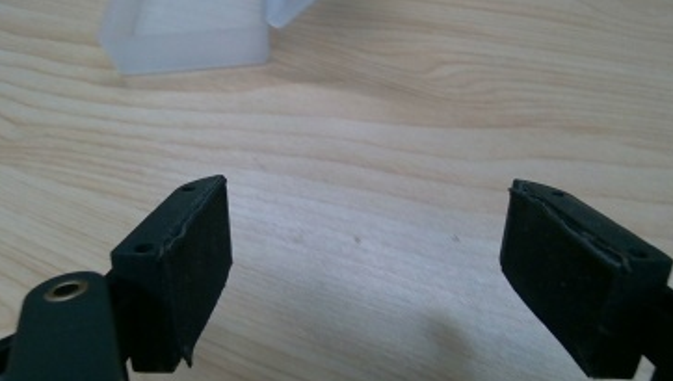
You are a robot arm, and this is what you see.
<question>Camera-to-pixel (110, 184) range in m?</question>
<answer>0.151</answer>
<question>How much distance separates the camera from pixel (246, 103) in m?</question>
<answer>0.172</answer>
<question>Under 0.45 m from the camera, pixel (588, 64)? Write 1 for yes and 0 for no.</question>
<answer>1</answer>
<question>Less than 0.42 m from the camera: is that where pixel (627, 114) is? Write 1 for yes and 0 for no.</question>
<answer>1</answer>
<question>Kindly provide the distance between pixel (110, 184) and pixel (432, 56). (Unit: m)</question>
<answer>0.147</answer>
